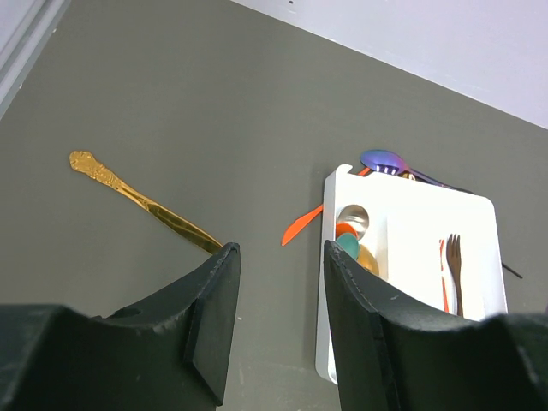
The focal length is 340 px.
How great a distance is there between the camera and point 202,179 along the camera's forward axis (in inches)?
16.67

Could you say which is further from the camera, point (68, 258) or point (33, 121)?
point (33, 121)

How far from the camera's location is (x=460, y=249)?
501 millimetres

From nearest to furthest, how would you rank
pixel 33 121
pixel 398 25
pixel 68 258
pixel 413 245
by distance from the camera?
1. pixel 68 258
2. pixel 33 121
3. pixel 413 245
4. pixel 398 25

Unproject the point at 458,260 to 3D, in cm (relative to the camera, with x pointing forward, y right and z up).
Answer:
(49.4, 26.8, -8.1)

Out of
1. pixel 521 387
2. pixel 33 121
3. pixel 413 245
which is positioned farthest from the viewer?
pixel 413 245

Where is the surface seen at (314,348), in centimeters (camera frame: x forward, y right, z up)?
(39.6, 4.3, -17.0)

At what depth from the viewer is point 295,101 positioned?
1.672 feet

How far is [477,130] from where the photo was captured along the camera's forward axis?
0.614m

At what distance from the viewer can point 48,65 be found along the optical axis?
16.30 inches

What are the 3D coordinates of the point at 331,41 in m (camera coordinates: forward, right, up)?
(0.578, 0.093, 0.286)

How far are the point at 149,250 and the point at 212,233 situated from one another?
0.243 feet

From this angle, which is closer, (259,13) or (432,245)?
(432,245)

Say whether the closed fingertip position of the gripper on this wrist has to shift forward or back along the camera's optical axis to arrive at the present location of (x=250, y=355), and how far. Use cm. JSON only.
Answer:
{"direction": "forward", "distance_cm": 22.3}

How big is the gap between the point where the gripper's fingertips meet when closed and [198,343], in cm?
7.5

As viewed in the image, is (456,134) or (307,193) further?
(456,134)

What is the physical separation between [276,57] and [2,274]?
0.452 meters

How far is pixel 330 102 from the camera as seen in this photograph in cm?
53.0

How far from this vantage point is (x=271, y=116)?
486 millimetres

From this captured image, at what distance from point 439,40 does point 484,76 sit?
0.399 ft

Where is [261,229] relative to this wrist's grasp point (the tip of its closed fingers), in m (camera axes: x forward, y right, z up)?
(0.276, -0.022, -0.010)

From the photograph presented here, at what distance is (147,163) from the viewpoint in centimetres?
40.9

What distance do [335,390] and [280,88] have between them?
1.366 feet

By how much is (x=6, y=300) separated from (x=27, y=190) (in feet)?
0.378

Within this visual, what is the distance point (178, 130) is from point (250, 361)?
0.297 metres

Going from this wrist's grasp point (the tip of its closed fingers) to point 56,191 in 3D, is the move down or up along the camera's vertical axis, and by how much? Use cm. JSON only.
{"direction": "up", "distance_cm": 3.5}

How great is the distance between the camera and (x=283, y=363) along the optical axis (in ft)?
1.246
